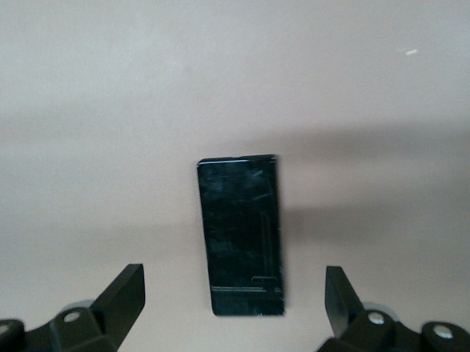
Is the small black phone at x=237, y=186 less than 20 centimetres from the gripper's fingertips? Answer yes or no. -> yes
